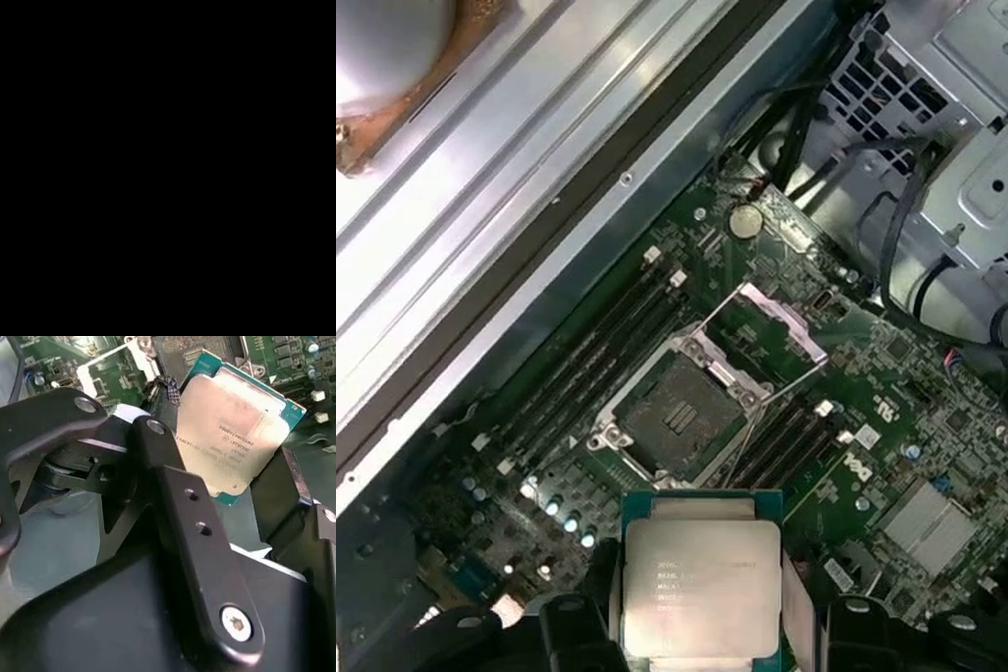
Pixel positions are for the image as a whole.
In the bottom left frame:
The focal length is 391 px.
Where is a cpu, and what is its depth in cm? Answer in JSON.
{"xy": [232, 437], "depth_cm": 15.1}
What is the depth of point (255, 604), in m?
0.08
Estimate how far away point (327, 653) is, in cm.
7.2
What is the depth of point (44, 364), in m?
0.33
